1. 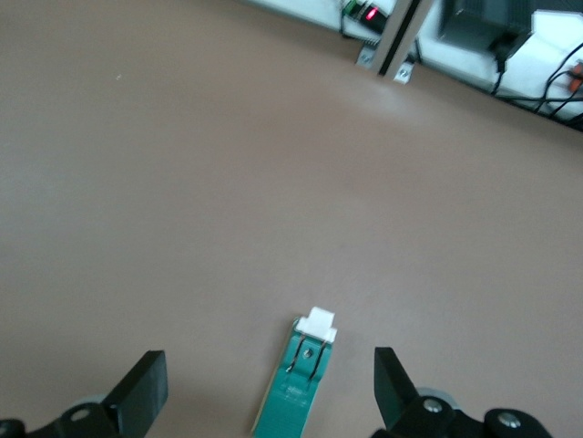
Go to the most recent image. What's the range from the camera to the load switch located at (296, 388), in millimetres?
339 millimeters
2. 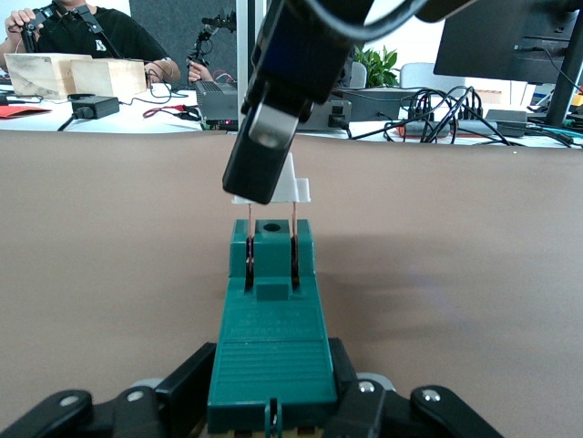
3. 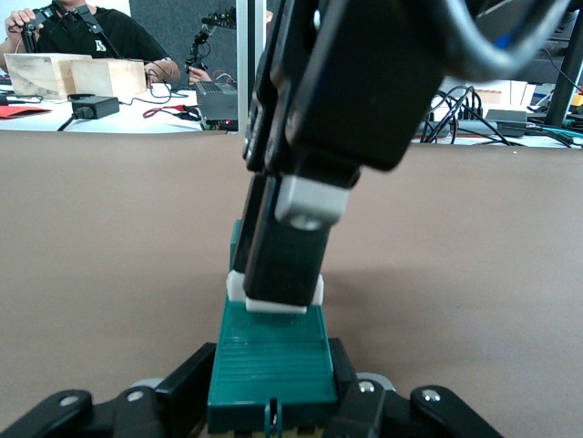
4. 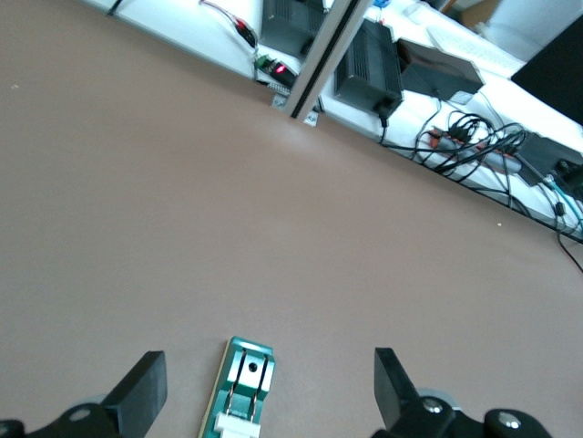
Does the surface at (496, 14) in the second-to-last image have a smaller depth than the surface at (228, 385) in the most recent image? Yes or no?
Yes
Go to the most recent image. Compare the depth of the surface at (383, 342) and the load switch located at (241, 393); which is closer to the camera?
The load switch located at (241, 393)
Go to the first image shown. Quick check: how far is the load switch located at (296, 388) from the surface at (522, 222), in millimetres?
353 millimeters
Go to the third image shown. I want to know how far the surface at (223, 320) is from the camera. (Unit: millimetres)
142 millimeters
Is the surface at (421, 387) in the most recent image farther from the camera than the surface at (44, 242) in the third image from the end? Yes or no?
Yes
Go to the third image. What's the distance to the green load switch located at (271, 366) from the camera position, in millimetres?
123 millimeters
